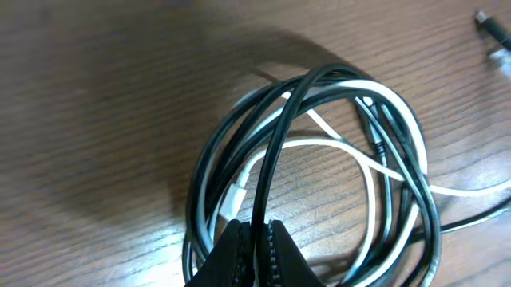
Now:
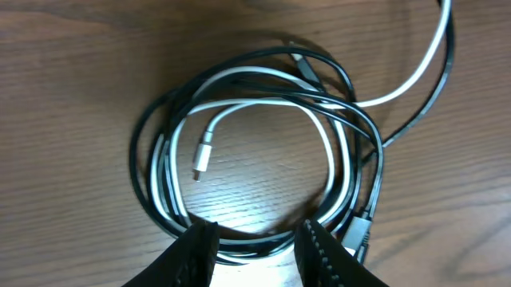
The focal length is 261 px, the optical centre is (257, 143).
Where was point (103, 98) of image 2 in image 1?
out of view
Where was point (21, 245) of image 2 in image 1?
out of view
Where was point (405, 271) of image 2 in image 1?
out of view
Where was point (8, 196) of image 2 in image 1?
out of view
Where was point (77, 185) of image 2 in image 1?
out of view
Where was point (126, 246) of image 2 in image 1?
out of view
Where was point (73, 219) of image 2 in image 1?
out of view
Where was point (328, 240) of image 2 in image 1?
on the gripper
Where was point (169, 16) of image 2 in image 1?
out of view
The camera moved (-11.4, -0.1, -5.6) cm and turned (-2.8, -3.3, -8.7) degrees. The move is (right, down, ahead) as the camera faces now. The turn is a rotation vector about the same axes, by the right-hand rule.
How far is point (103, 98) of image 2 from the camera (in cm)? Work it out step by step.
In image 1: out of view, so can't triangulate
Depth: about 15.5 cm
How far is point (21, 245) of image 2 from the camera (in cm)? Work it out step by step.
In image 1: out of view, so can't triangulate
Depth: about 15.6 cm
